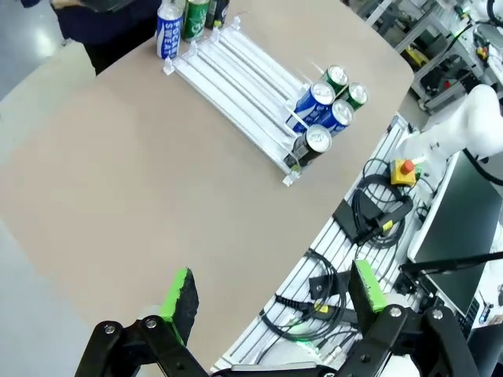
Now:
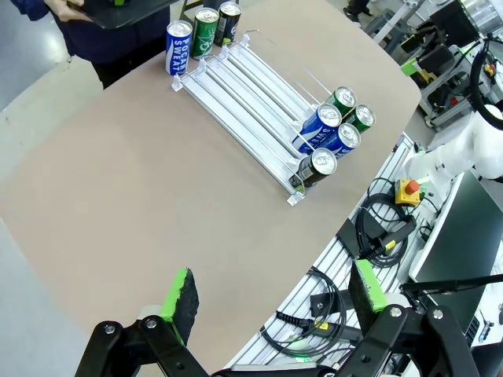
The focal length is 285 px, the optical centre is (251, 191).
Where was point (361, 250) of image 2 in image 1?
[358, 231]
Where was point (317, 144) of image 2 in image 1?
[311, 123]
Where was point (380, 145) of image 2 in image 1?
[374, 124]
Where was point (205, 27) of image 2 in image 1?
[196, 9]
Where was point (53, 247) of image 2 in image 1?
[47, 236]
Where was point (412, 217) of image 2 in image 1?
[408, 197]
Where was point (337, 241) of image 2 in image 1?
[334, 222]
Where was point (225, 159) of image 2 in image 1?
[218, 140]
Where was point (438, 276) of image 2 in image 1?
[437, 255]
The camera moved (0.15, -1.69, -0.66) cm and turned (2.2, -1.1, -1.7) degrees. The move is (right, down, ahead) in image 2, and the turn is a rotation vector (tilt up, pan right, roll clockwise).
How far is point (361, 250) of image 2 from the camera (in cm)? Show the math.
Match in image 1: (358, 231)
Lens distortion: too large to triangulate
Estimated depth ≈ 76.9 cm
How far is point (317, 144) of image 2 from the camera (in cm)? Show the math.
Match in image 1: (311, 123)
Lens distortion: small
Without the rotation = (311, 123) rotated by (-2.2, 1.1, 1.7) degrees = (318, 136)
Parallax in y = 136 − 144 = -8 px, too small to triangulate
Estimated depth ≈ 57.9 cm
